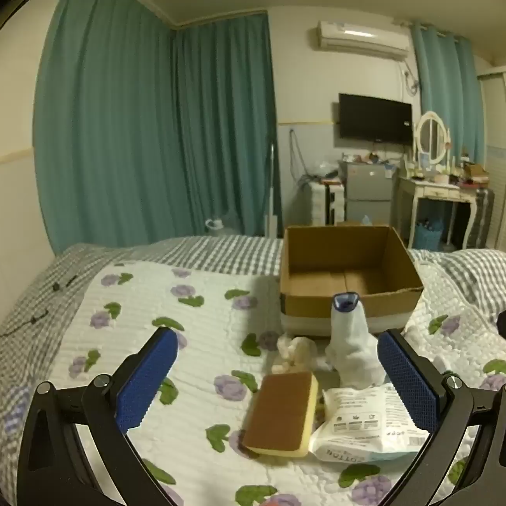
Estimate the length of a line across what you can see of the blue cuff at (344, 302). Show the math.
True span ≈ 3.1 cm
Endpoints: (332, 302), (358, 302)
Apparent span = 358 − 332 = 26 px
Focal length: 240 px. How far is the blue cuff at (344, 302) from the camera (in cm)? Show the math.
Depth = focal length × true span ÷ apparent span = 240 × 3.1 ÷ 26 = 28.6 cm
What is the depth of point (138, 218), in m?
1.40
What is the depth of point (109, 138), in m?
1.01
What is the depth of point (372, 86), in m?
1.62
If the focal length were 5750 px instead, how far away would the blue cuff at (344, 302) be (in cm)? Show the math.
Depth = focal length × true span ÷ apparent span = 5750 × 3.1 ÷ 26 = 685.6 cm
